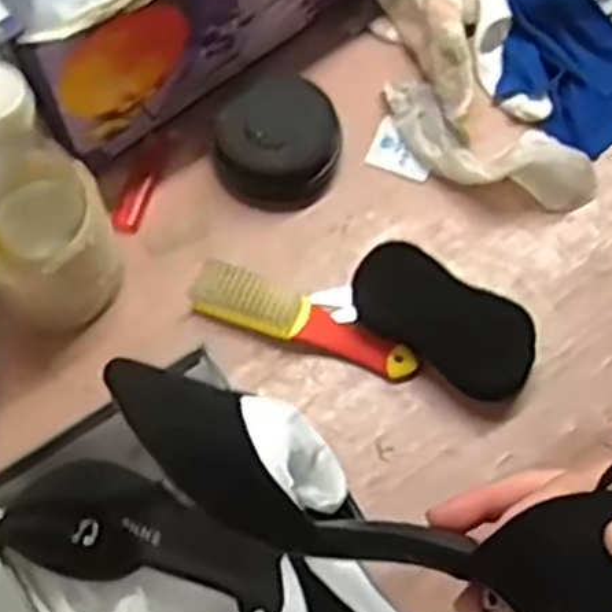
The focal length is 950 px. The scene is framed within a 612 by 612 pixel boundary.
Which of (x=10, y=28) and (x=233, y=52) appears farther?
(x=233, y=52)

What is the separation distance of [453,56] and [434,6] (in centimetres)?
4.6

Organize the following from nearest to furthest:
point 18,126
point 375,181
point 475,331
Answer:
point 18,126
point 475,331
point 375,181

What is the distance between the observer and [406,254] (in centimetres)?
63.1

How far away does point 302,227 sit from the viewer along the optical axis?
689mm

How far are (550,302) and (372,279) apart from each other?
130mm

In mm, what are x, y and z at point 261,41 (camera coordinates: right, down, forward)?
(-32, -194, 724)

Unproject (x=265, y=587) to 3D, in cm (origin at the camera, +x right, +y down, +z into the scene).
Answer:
(-2.4, 16.4, 54.4)

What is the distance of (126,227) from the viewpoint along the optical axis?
27.03 inches

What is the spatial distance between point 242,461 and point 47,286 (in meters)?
0.280

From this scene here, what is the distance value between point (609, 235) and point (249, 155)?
0.264 meters

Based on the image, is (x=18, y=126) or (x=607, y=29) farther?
(x=607, y=29)

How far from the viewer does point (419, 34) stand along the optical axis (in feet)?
2.409

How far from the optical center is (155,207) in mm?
697

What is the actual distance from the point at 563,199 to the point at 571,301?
7.9 cm

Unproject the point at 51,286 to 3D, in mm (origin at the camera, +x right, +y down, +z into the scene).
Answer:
(-161, -12, 618)

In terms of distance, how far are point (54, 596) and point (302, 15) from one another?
453mm

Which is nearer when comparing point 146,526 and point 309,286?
point 146,526

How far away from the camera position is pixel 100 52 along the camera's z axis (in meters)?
0.619

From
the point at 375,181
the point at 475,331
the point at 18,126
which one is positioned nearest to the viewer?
the point at 18,126

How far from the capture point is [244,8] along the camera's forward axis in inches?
26.95

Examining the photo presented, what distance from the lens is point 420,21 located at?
73.5cm

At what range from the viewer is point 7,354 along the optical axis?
2.044 feet
